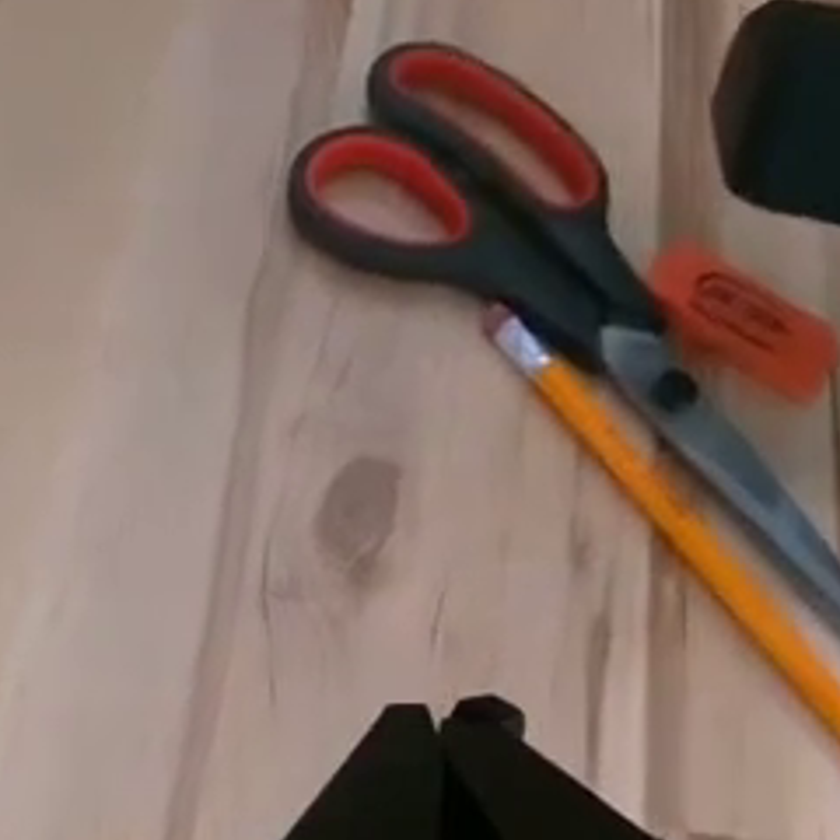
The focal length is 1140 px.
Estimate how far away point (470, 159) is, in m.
0.278
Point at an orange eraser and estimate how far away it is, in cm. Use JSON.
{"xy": [733, 323], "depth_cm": 26.9}
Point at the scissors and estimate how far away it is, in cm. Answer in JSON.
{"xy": [523, 250], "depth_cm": 27.2}
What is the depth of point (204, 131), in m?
0.288
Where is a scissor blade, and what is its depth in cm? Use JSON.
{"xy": [649, 376], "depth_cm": 26.3}
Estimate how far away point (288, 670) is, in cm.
23.1
